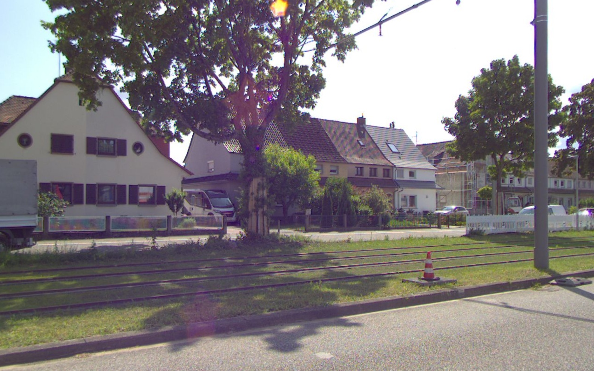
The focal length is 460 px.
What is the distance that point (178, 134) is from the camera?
22614 millimetres

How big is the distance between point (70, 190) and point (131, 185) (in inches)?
148

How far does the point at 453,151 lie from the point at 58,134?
23678mm

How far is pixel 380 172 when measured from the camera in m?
48.1

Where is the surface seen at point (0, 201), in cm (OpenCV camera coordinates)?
(-845, 43, 1218)

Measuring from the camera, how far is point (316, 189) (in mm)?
35168

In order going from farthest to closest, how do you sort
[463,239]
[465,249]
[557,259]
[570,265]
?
[463,239]
[465,249]
[557,259]
[570,265]

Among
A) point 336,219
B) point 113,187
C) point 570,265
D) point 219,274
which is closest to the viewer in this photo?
point 219,274

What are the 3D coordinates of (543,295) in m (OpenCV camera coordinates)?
(4.22, 1.83, 8.45)

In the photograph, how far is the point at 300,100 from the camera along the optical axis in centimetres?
1956

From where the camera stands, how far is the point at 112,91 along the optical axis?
90.5 ft

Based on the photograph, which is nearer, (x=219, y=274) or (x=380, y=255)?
(x=219, y=274)

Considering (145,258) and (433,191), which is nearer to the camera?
(145,258)

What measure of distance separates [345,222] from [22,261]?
899 inches

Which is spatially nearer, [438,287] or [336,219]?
[438,287]

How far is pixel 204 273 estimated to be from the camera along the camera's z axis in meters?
9.66

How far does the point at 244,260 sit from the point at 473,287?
5557mm

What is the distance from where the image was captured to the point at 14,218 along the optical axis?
40.6 ft

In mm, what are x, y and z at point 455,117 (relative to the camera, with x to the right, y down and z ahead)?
(9122, -3820, 28094)

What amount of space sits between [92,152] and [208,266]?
1943 centimetres

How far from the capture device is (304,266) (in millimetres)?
11112

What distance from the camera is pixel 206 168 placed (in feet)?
132

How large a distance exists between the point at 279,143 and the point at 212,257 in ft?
96.2
